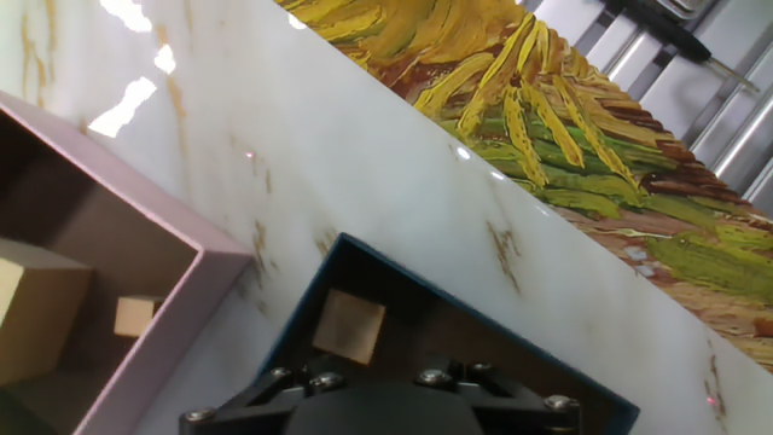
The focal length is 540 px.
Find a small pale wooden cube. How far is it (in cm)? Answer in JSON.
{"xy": [348, 326], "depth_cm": 28.4}
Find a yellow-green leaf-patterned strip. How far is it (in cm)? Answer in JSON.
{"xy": [580, 133], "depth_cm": 31.2}
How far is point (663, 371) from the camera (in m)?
0.30
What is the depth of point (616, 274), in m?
0.30
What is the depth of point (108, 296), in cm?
31.3
